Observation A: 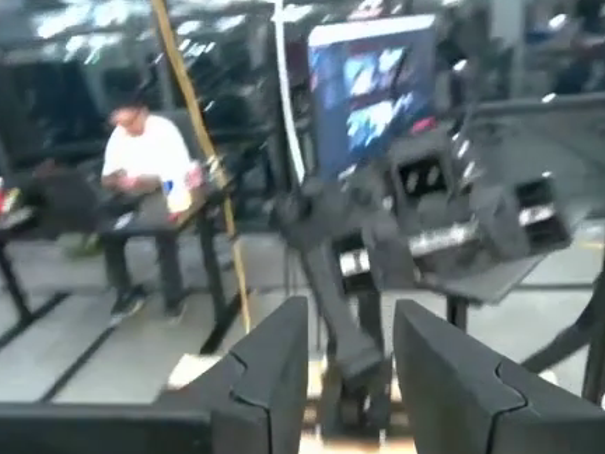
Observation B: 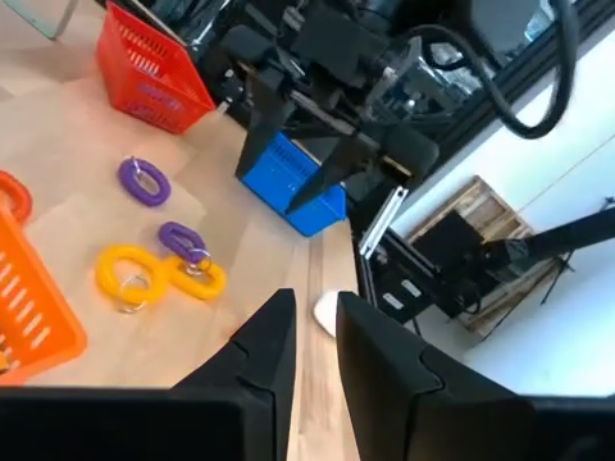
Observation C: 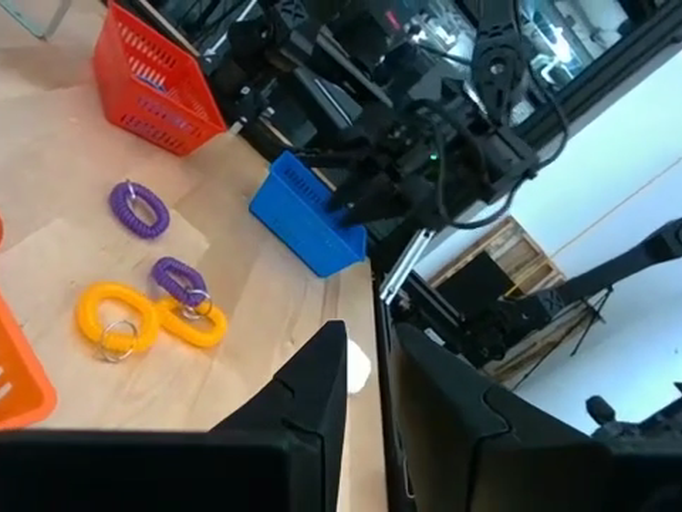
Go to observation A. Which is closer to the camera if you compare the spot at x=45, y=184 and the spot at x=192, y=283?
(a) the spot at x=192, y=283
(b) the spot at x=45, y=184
b
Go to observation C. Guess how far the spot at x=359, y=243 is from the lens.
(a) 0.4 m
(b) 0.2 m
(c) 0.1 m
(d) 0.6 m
d
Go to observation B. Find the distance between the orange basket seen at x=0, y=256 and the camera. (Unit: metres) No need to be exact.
0.2 m
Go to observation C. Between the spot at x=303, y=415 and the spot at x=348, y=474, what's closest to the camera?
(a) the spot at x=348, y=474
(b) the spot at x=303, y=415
b
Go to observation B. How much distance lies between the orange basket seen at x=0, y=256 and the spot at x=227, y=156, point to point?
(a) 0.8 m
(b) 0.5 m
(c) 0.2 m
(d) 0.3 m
b
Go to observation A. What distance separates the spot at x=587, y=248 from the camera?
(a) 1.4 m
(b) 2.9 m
b
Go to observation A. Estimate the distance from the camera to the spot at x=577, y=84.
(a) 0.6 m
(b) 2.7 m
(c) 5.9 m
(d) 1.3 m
b
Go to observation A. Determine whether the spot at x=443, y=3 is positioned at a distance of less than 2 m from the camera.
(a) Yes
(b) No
b
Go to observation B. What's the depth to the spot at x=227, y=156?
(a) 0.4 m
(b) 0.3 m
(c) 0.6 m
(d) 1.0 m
c
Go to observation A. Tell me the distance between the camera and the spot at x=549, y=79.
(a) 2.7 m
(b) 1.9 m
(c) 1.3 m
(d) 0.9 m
a
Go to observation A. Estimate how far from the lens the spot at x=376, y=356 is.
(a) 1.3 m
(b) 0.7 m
b
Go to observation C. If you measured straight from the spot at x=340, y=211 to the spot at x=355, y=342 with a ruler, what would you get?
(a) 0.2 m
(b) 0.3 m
a
